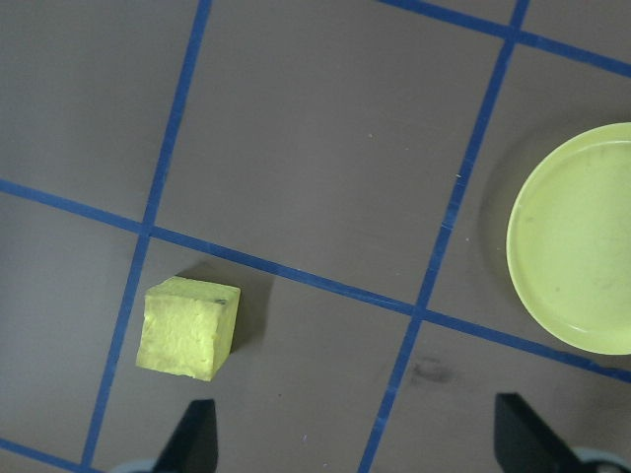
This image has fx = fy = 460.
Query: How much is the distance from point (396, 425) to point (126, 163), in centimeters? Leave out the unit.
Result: 32.9
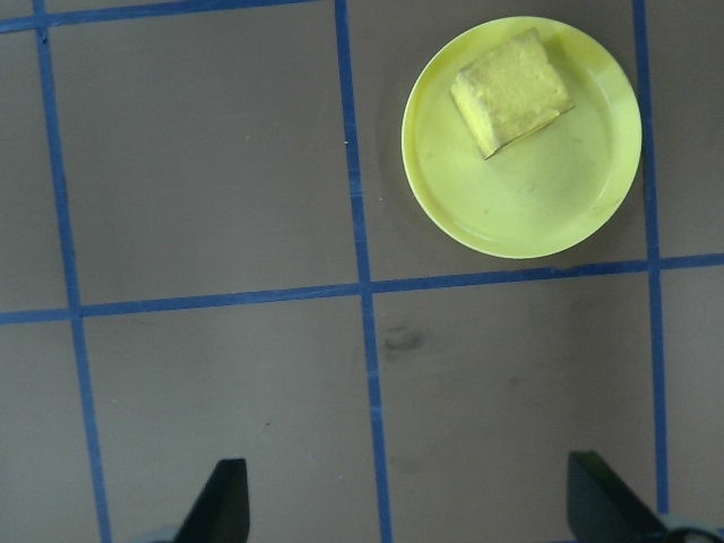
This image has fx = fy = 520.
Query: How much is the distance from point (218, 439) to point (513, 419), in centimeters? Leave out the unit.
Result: 25.2
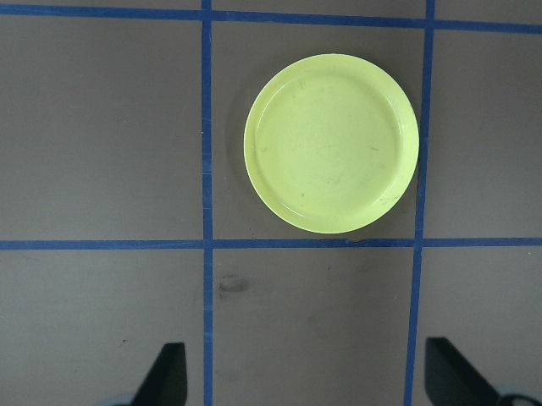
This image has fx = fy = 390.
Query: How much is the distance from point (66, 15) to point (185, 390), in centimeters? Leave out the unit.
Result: 39.7
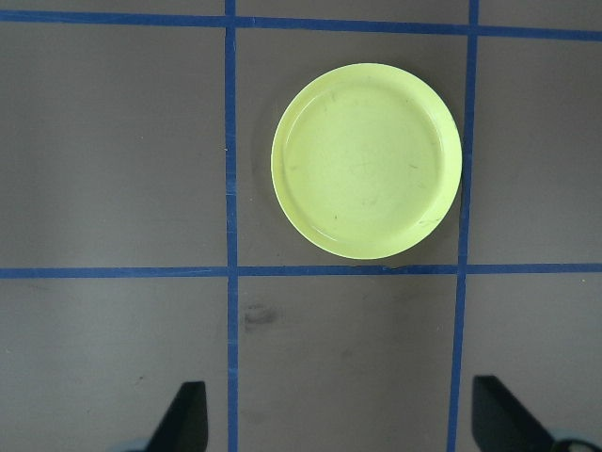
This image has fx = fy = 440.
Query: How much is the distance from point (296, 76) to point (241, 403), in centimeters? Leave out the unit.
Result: 33.8
